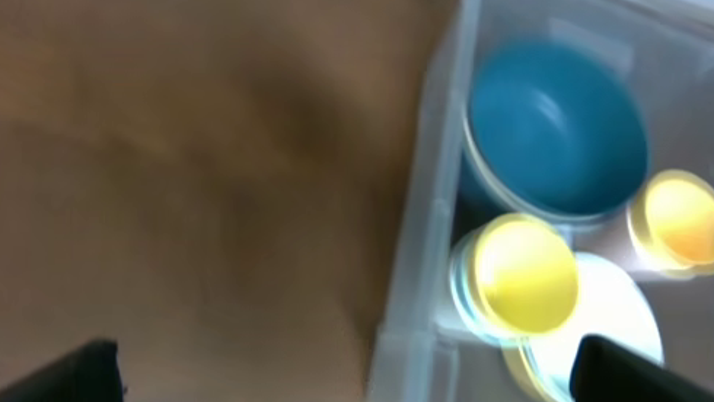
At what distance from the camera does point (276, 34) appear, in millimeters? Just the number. 455
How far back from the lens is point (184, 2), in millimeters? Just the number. 439
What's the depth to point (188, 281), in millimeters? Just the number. 364
